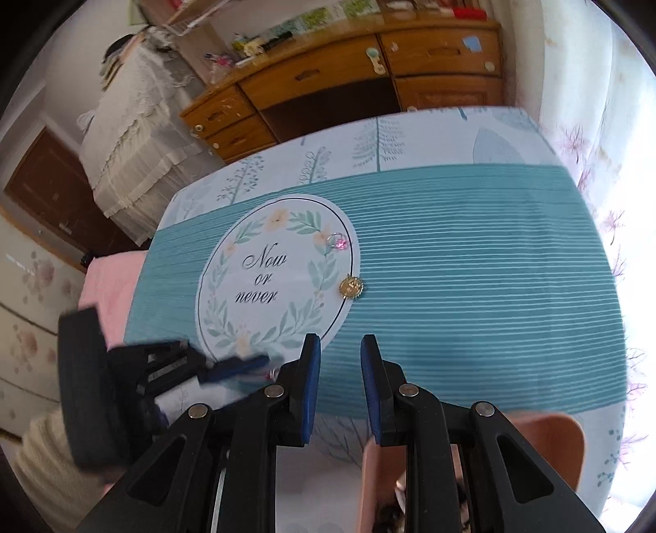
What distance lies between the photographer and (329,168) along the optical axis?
0.892 feet

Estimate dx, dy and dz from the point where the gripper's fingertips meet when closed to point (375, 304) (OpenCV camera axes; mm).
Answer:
(26, -20, 59)

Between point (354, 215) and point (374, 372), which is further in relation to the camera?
point (354, 215)

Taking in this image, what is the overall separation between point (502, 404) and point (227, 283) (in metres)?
0.28

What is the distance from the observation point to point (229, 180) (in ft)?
1.16

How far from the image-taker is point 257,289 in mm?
237

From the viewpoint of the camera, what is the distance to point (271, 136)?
2.787 feet

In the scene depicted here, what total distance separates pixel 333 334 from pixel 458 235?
0.13 m

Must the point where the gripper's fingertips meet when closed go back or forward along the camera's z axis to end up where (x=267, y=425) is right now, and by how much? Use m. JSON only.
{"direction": "back", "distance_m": 0.066}

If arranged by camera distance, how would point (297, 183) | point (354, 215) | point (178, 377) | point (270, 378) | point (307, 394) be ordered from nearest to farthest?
1. point (307, 394)
2. point (178, 377)
3. point (270, 378)
4. point (354, 215)
5. point (297, 183)

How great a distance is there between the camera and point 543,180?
16.9cm

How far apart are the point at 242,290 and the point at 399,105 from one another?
0.76 m

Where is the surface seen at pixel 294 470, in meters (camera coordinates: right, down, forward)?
(-0.035, 0.148, 0.155)

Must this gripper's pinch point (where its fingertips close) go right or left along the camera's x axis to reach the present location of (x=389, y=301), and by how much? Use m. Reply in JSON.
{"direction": "right", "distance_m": 0.037}

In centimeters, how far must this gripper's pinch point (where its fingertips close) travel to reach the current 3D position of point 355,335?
5.6

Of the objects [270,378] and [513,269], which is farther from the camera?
[270,378]

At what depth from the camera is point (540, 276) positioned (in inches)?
5.71

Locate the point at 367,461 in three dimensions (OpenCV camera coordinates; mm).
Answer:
(15, 93, 105)

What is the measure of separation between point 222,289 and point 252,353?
0.09 m

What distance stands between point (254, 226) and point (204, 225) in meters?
0.12

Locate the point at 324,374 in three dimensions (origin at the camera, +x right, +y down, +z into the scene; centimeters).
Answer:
(-1.1, 6.9, 18.0)

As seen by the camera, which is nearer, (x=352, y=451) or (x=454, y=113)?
(x=352, y=451)

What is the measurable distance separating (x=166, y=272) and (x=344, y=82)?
713 mm

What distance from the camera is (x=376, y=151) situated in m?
0.26

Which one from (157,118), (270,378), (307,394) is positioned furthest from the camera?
(157,118)

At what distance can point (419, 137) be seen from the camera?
0.801 ft

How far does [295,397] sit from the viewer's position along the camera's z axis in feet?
0.25
